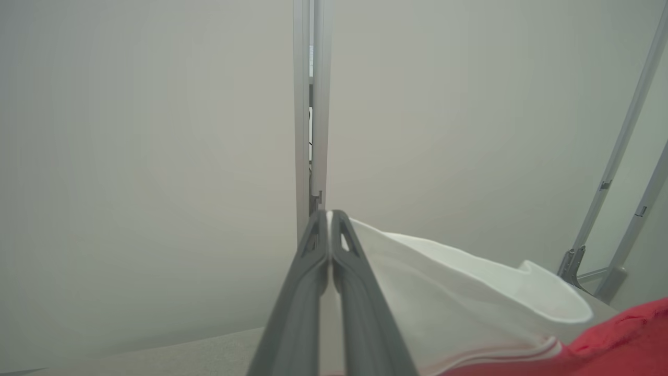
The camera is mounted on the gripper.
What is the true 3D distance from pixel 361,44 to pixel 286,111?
around 0.196 meters
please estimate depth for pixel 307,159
around 0.551 meters
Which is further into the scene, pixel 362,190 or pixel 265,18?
pixel 362,190
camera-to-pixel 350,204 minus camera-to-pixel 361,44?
around 0.126 meters
